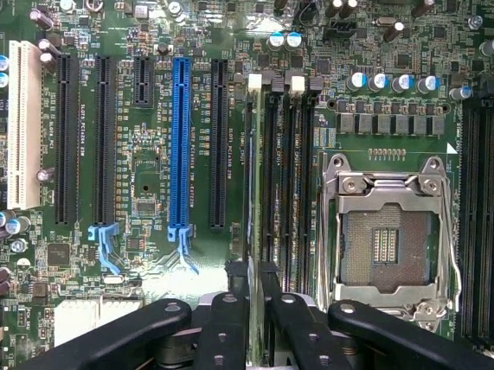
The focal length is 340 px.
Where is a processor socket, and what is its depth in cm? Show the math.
Location: (389, 265)
Edges: (318, 240), (452, 244)
Size in the image = sqrt((452 - 318)^2 + (244 - 240)^2) = 134 px
Real size ≈ 7.6 cm
Distance from the camera = focal length * real size / size in the image = 340 * 7.6 / 134 = 19.3 cm
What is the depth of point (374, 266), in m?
0.192
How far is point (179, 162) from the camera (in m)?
0.185
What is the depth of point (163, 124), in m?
0.190
